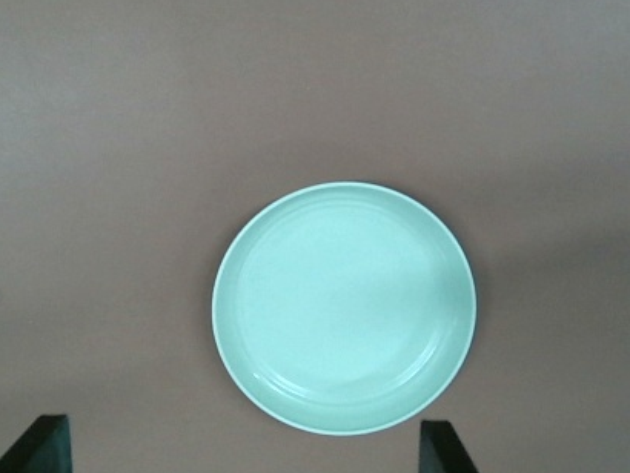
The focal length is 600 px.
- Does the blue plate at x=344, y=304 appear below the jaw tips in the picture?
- no
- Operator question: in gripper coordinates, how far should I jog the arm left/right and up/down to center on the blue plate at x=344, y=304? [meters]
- right by 0.057 m and down by 0.044 m
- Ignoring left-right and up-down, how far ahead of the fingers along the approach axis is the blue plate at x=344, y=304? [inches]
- ~11.7 in
